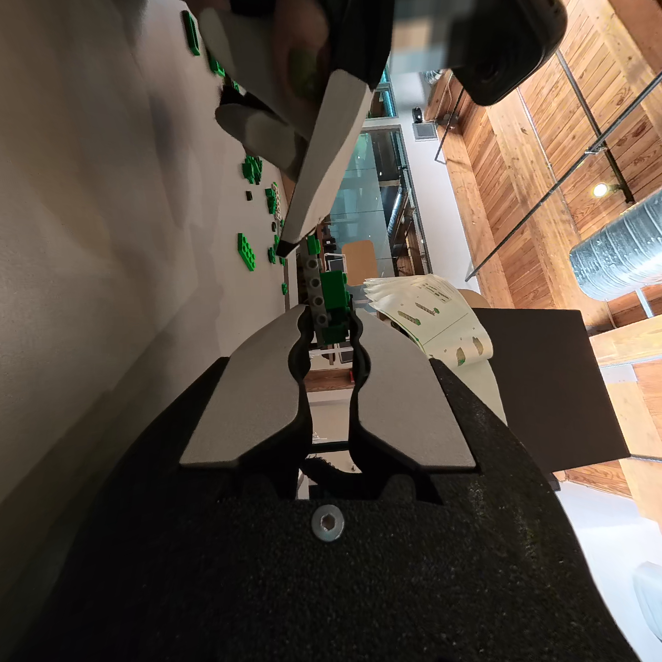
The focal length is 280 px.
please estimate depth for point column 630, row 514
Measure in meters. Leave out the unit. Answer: 2.331
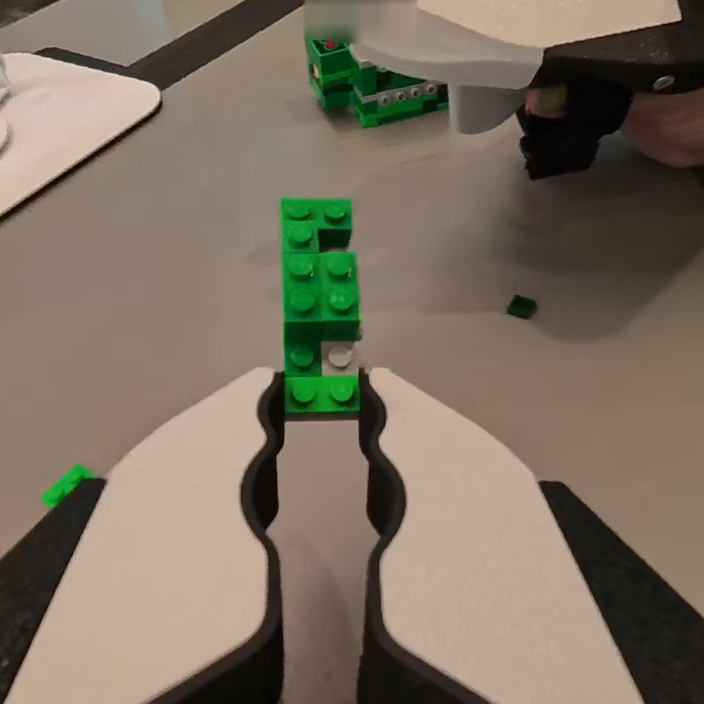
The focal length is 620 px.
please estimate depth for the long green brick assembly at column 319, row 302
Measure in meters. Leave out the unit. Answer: 0.130
